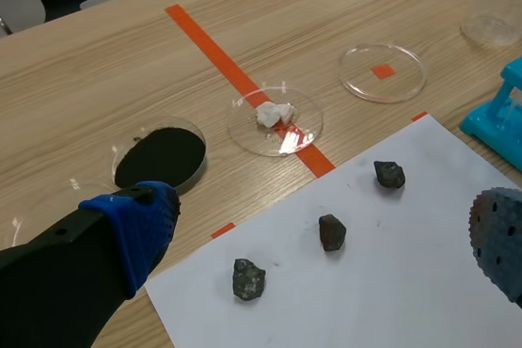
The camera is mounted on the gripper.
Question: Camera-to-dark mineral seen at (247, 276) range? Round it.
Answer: about 25 cm

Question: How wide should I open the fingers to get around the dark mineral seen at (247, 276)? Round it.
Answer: about 2 cm

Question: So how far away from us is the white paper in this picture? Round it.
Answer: about 25 cm

